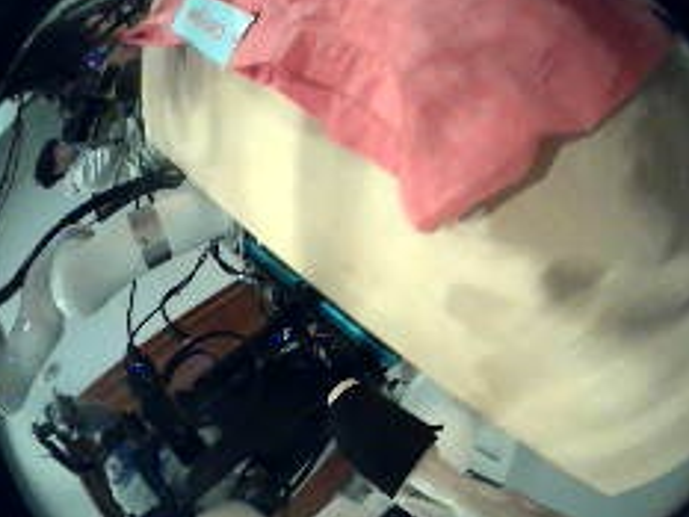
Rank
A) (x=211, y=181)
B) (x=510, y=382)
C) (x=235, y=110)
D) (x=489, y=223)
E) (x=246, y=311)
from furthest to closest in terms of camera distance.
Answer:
(x=246, y=311) > (x=211, y=181) > (x=235, y=110) > (x=510, y=382) > (x=489, y=223)

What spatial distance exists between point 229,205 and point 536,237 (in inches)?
12.11

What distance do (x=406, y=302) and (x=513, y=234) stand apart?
0.09 metres

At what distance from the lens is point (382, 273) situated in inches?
6.33

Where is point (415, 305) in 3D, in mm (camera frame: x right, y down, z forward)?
(52, 34, 155)

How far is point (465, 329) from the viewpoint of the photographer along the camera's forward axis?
0.14m

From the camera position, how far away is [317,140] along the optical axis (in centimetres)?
14.4

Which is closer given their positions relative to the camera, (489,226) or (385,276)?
(489,226)

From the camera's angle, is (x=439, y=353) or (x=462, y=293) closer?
(x=462, y=293)

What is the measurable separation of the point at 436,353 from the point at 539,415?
0.11 metres

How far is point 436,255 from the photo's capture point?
0.13 metres

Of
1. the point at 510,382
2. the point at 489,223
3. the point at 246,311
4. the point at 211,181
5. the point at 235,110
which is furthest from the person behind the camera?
the point at 246,311

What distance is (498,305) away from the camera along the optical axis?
0.11 metres

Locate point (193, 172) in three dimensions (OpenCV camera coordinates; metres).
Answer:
(-0.238, -0.139, 0.304)

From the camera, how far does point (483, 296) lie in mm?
118

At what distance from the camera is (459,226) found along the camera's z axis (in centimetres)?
11.1

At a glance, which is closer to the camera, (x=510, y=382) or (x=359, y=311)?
(x=510, y=382)

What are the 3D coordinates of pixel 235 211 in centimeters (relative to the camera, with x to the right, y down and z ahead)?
(-13.7, -6.1, 26.4)

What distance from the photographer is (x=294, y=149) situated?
160 millimetres

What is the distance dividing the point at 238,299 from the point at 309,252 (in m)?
1.64

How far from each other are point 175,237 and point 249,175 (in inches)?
7.25

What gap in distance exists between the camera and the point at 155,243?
26.6 centimetres

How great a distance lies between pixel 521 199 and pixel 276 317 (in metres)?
0.31
